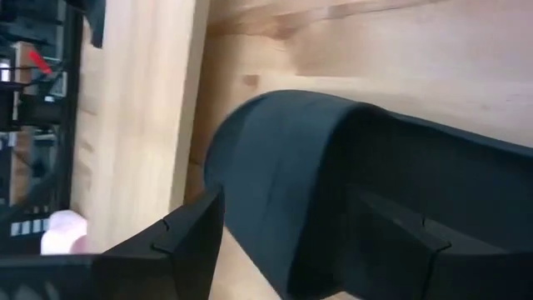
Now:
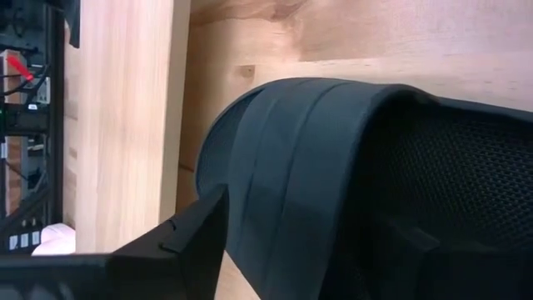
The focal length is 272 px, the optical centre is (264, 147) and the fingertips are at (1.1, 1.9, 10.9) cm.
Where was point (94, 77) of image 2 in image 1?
[116, 75]
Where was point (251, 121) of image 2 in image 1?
[252, 124]
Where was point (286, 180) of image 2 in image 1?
[275, 176]
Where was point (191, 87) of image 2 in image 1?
[203, 90]
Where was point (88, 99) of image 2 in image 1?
[109, 95]
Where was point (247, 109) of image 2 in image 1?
[250, 114]
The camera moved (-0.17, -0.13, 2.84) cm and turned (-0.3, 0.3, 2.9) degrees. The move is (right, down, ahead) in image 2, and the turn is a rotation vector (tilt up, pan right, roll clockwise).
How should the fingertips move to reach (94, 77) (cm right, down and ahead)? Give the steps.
Match in image 1: (116, 75)
Lens distortion: small, but the shift is too small to rely on once the turn is undone
Depth: about 26.0 cm
Right of the camera: about -16.5 cm
Down from the camera: about -6.8 cm
From the fingertips = (right, down, depth) - fingertips = (-16.5, -6.8, 26.0) - (1.1, 1.9, 10.9) = (-17.6, -8.7, 15.1) cm
Would the fingertips close on that exact spot? no
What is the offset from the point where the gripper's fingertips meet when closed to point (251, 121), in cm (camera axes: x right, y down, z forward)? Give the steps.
Match in image 1: (252, 124)
Lens distortion: small
With the camera's turn undone = (252, 124) rotated by (0.3, -0.3, -2.9) degrees = (249, 123)
Shift in x = 249 - 251 = -2 px, too small to triangulate
Depth: about 11.1 cm
Right of the camera = (x - centre x) * depth / focal length = (251 - 264) * 11.1 / 272 = -0.5 cm
Down from the camera = (y - centre y) * depth / focal length = (121 - 147) * 11.1 / 272 = -1.1 cm
From the fingertips = (right, down, depth) - fingertips = (-0.5, -1.1, 11.1) - (1.1, 1.9, 10.9) = (-1.6, -3.0, 0.2) cm
Would the fingertips close on that exact spot? no
